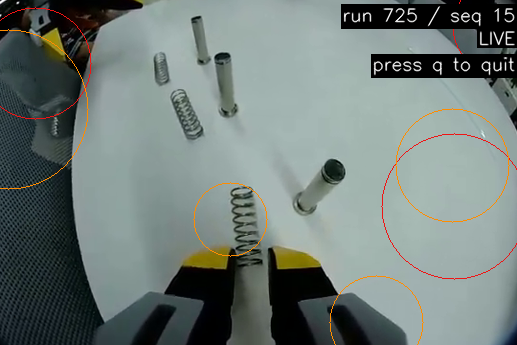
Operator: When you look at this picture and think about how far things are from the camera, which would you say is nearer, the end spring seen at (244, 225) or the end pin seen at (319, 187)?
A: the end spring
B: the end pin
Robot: B: the end pin
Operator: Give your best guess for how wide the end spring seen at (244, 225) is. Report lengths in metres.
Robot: 0.015 m
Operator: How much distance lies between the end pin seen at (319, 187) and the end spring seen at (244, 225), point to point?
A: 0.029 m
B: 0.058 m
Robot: B: 0.058 m
